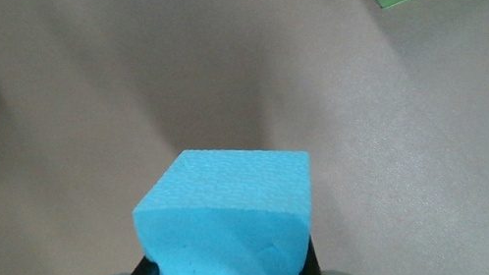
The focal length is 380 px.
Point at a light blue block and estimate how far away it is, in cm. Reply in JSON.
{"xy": [222, 224], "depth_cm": 12.0}
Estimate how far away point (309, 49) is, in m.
0.241
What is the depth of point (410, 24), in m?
0.232
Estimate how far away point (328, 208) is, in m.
0.256
